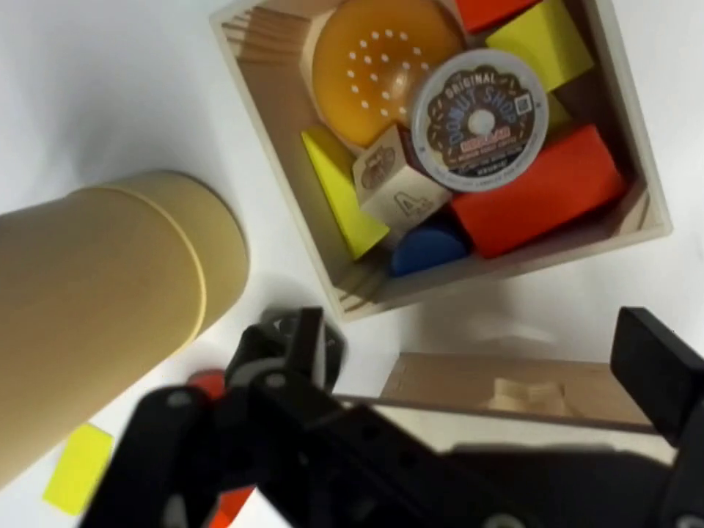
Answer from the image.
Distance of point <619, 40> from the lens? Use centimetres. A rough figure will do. 17 centimetres
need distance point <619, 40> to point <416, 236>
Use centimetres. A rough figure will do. 11 centimetres
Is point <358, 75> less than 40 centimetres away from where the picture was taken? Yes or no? yes
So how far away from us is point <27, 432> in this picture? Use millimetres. 176 millimetres
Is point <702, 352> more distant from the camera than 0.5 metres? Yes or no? no
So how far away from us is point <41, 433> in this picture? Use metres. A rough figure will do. 0.18 metres
